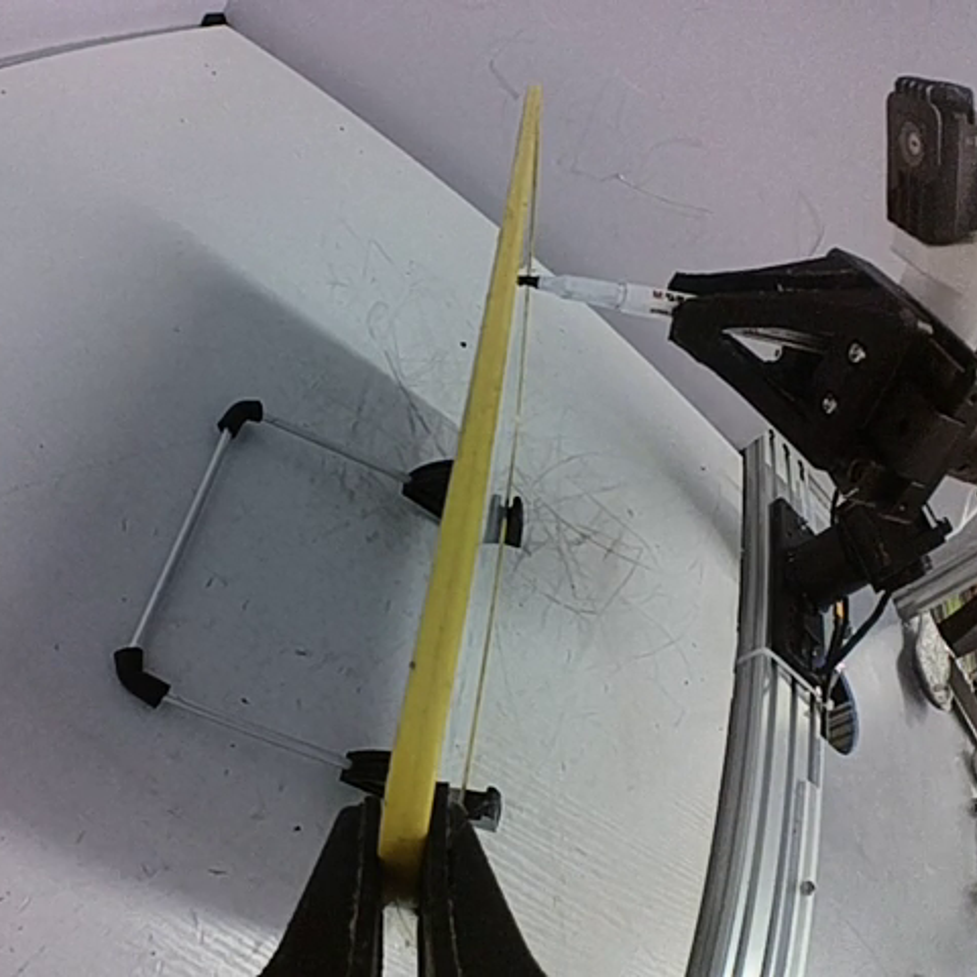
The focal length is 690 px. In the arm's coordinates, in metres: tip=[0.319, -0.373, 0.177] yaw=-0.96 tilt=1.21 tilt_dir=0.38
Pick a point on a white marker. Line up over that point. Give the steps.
White marker: pixel (636, 300)
Going straight down, the gripper lands at: (159, 889)
Error right in the image ≈ 0.076 m
Error up in the image ≈ 0.164 m
Image right, in the arm's axes = (cos(yaw), sin(yaw)) = (cos(-0.96), sin(-0.96)) = (0.574, -0.819)
Image up, in the arm's axes = (-sin(yaw), cos(yaw)) = (0.819, 0.574)
Move = error right · image right + error up · image up = 0.076 · (0.574, -0.819) + 0.164 · (0.819, 0.574) = (0.178, 0.032) m
New position = tip + move = (0.319, -0.373) + (0.178, 0.032) = (0.497, -0.341) m
Length of the move = √(0.178² + 0.032²) = 0.181 m
Lined up to begin with (within 0.02 m)? 0.181 ≥ 0.02, so no
